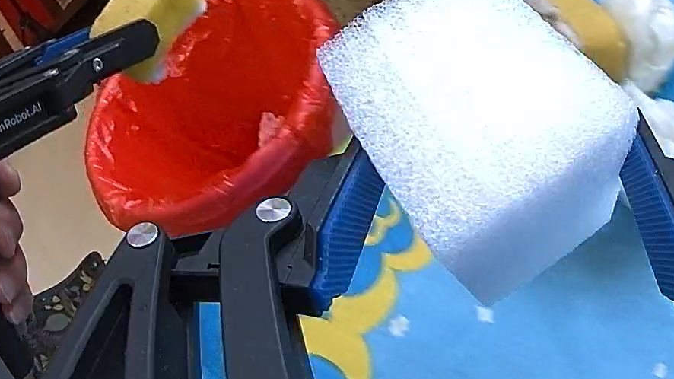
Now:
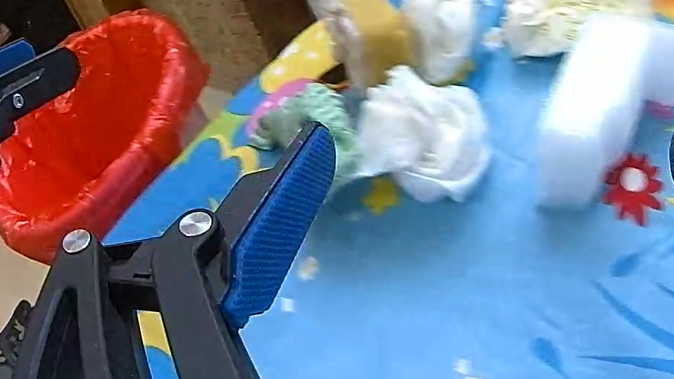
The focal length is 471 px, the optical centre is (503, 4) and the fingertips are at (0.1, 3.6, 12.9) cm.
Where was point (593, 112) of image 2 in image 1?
out of view
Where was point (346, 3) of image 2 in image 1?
[560, 8]
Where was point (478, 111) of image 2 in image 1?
out of view
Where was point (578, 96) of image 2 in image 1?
out of view
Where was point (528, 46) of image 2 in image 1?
out of view
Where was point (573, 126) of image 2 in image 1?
out of view
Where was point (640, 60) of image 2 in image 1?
out of view
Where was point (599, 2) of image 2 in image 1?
out of view
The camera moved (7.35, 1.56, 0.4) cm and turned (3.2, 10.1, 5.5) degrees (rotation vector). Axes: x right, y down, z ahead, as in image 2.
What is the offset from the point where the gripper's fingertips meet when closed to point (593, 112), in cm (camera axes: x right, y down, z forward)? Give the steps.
In image 1: out of view, so can't triangulate
Depth by eye ≈ 18.8 cm
Right of the camera = (x - centre x) * depth / focal length = (593 - 503) * 18.8 / 471 = 3.6 cm
Down from the camera = (y - centre y) * depth / focal length = (112 - 4) * 18.8 / 471 = 4.3 cm
From the fingertips = (right, down, depth) - fingertips = (3.6, 4.3, 18.8) - (0.1, 3.6, 12.9) = (3.5, 0.7, 5.9) cm
Is that point where the fingertips would close? no
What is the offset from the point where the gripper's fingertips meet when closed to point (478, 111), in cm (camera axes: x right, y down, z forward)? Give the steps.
In image 1: out of view, so can't triangulate
Depth by eye ≈ 22.6 cm
Right of the camera = (x - centre x) * depth / focal length = (478 - 503) * 22.6 / 471 = -1.2 cm
Down from the camera = (y - centre y) * depth / focal length = (111 - 4) * 22.6 / 471 = 5.1 cm
From the fingertips = (right, down, depth) - fingertips = (-1.2, 5.1, 22.6) - (0.1, 3.6, 12.9) = (-1.3, 1.5, 9.7) cm
Is that point where the fingertips would close? no
